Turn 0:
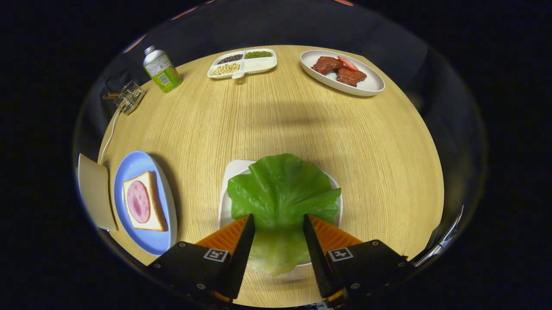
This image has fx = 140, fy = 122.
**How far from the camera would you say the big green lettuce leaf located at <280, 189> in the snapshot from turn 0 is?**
14.1 cm

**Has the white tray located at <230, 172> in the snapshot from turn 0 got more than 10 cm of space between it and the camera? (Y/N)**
Y

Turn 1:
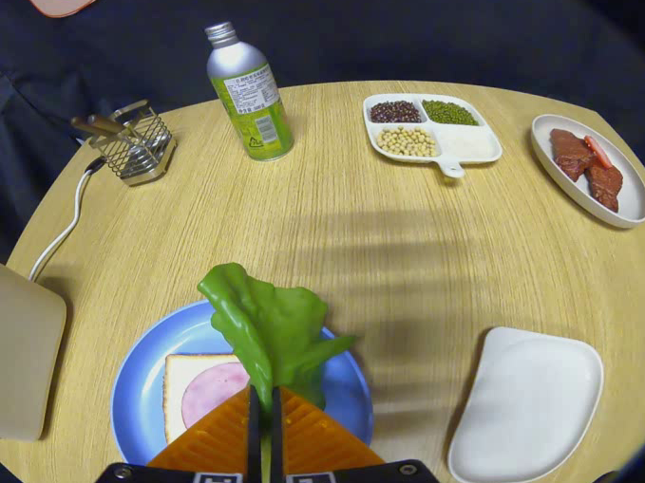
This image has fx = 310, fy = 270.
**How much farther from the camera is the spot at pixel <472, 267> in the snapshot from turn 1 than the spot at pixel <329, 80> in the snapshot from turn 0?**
5.8 cm

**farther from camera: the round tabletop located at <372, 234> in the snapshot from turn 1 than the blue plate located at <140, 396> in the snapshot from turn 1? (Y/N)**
Y

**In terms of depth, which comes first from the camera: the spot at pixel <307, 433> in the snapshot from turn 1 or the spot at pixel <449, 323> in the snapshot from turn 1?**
The spot at pixel <307, 433> in the snapshot from turn 1

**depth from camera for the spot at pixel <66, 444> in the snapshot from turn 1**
17.4 cm

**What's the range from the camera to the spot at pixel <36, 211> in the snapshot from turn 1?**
44.0 cm

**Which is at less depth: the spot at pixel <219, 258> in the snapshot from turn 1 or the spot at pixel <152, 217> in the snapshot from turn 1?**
The spot at pixel <219, 258> in the snapshot from turn 1

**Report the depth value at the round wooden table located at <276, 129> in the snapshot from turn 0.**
19.2 cm

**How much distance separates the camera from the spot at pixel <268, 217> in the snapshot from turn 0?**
13.3 cm

